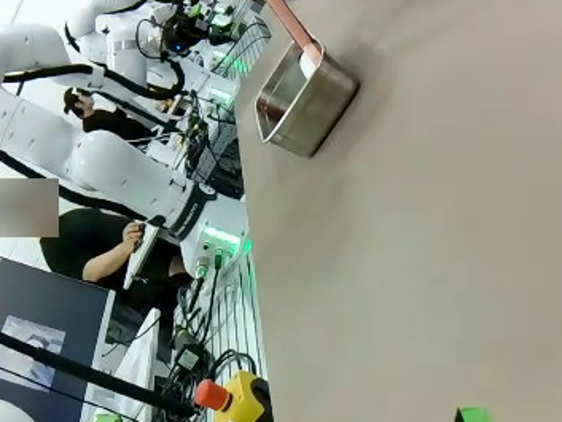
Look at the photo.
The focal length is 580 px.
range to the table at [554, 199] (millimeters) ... 295
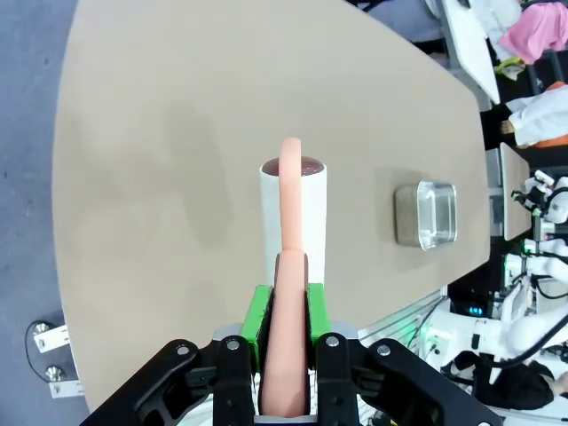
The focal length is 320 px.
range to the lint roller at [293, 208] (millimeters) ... 166
